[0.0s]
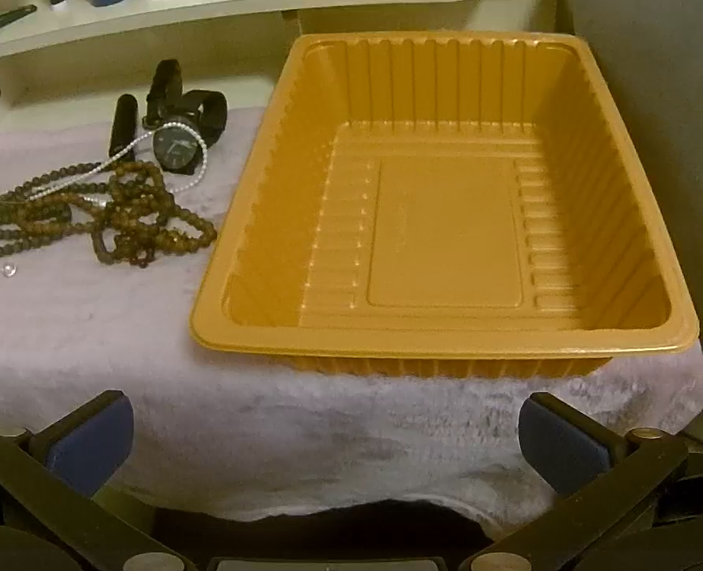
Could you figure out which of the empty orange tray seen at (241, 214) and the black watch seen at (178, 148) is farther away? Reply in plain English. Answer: It's the black watch.
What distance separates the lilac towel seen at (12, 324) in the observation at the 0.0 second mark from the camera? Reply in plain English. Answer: The depth is 32.7 cm.
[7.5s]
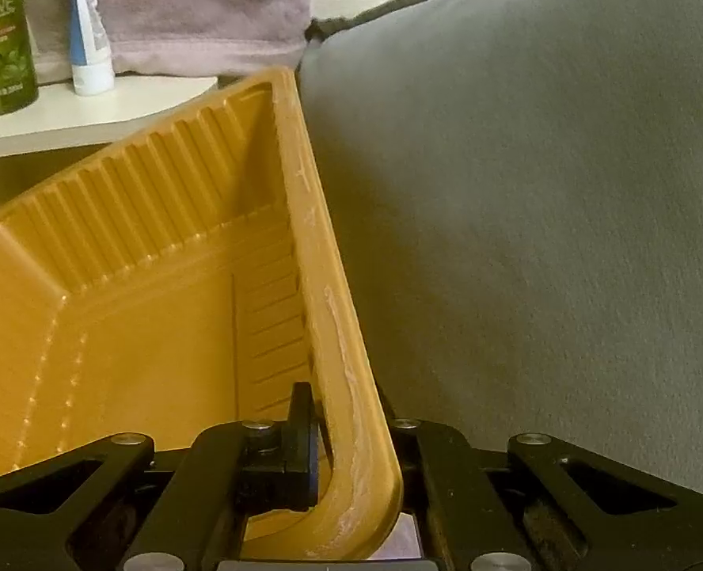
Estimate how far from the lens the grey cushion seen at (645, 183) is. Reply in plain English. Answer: It's 15.8 cm away.
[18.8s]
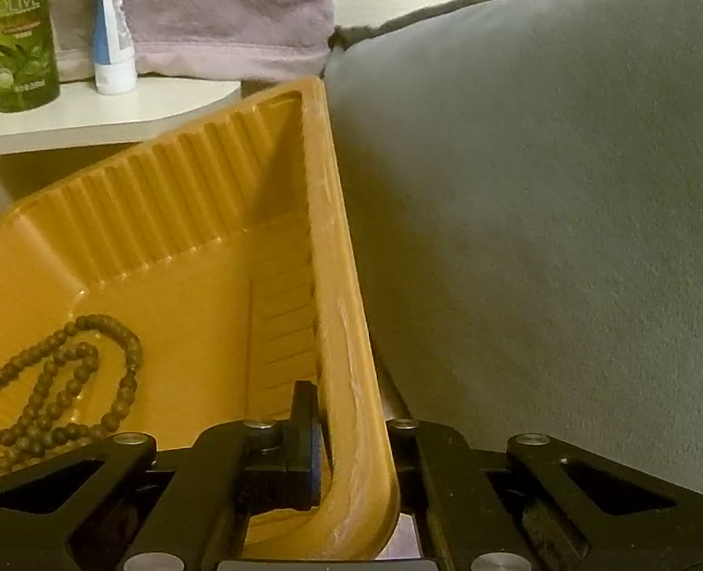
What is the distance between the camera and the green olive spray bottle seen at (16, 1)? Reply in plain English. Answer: Roughly 28.2 cm.
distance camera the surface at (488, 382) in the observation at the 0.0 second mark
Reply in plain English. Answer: Roughly 28.7 cm from the viewpoint.
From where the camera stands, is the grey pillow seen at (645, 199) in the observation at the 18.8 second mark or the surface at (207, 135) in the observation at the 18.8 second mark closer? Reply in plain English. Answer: It's the grey pillow seen at (645, 199) in the observation at the 18.8 second mark.
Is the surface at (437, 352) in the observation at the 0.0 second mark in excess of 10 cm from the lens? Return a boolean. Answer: True
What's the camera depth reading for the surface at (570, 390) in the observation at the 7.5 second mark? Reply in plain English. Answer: Estimated at 18.1 cm.
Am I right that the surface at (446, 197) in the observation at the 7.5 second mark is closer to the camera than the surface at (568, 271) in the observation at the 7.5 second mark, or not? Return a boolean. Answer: False
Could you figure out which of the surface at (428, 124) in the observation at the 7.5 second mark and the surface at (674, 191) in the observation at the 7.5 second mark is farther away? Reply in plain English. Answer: The surface at (428, 124) in the observation at the 7.5 second mark.
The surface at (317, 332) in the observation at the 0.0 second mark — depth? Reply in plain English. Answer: Around 23.5 cm.
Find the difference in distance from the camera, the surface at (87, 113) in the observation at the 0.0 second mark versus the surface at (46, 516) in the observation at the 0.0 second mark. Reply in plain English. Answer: Around 43.0 cm, I think.
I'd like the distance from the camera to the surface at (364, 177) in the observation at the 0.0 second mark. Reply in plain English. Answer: I'd estimate 38.6 cm.
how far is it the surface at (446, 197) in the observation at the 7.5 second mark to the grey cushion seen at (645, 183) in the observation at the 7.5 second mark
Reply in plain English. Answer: It's about 8.0 cm.
